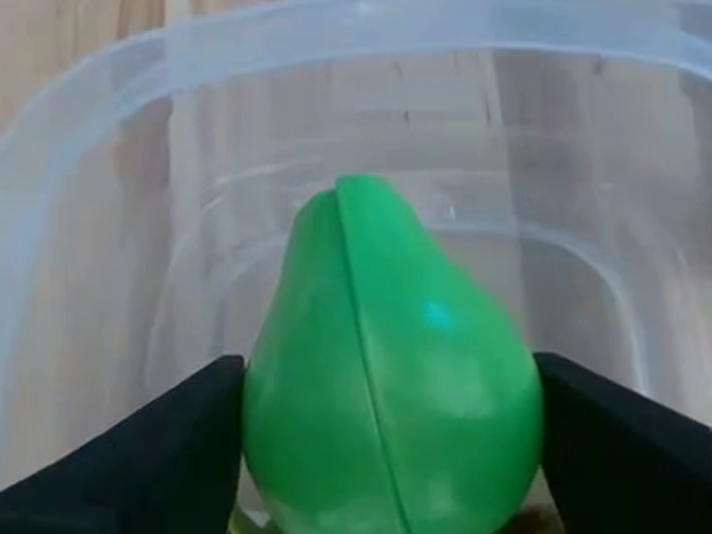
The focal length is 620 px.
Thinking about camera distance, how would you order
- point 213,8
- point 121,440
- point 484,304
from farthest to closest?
point 213,8, point 484,304, point 121,440

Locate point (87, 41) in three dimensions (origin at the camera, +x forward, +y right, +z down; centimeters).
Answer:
(17.3, -7.6, -6.3)

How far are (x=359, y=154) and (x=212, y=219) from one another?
0.136 feet

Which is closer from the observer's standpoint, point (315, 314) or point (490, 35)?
point (315, 314)

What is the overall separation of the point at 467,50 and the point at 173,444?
0.12 metres

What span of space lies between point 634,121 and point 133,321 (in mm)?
133

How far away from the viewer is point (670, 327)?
0.465 feet

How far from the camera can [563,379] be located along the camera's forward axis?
0.09 metres

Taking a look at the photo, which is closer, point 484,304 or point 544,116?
point 484,304

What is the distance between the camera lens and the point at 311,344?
0.09m

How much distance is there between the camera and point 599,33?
15.4 cm

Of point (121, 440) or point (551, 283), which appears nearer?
point (121, 440)

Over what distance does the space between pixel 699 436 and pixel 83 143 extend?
158 millimetres

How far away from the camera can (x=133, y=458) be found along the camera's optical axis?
67 mm

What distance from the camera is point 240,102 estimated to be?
0.16 meters

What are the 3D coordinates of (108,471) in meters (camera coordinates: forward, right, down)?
(0.064, -0.026, 0.022)

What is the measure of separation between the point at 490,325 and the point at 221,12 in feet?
0.40

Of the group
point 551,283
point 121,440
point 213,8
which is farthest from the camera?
point 213,8

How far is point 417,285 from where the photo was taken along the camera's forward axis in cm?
8.9

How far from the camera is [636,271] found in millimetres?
145

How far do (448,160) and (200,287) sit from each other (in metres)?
0.07

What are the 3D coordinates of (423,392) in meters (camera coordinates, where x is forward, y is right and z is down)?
(0.081, 0.009, 0.016)

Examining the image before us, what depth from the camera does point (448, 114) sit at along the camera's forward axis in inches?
6.13
